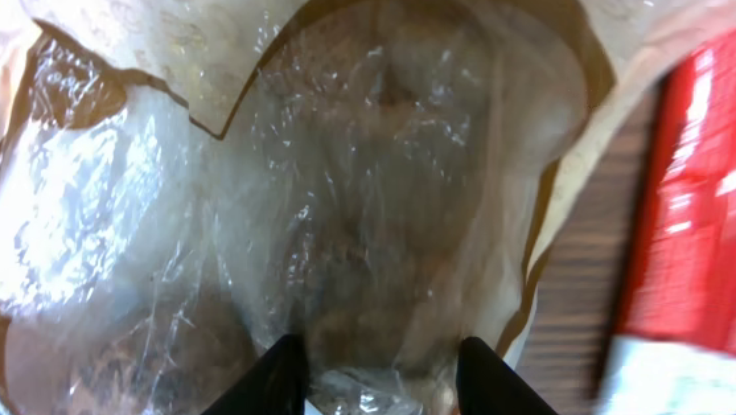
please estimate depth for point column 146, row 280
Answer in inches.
Depth: 4.0 in.
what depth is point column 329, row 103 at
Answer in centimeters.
I'd estimate 9.0 cm.
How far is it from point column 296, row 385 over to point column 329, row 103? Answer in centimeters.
~5.7 cm
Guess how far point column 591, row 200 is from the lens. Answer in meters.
Roughly 0.100 m.
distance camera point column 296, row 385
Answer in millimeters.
85 mm or so.
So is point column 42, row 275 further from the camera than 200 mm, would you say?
No
